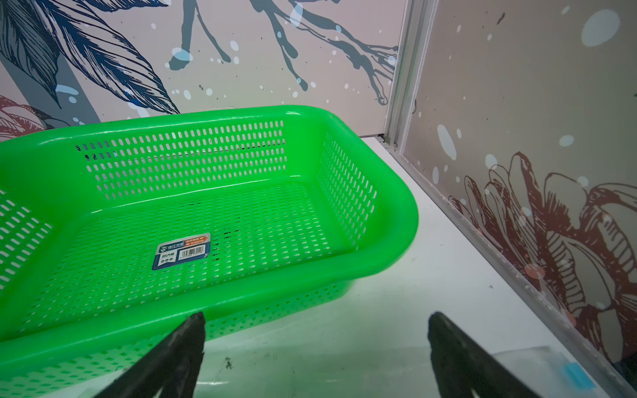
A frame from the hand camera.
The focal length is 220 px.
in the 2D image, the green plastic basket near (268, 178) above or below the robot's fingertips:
above
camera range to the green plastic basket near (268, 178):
13 inches
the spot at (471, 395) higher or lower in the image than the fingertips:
lower
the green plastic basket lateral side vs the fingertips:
left
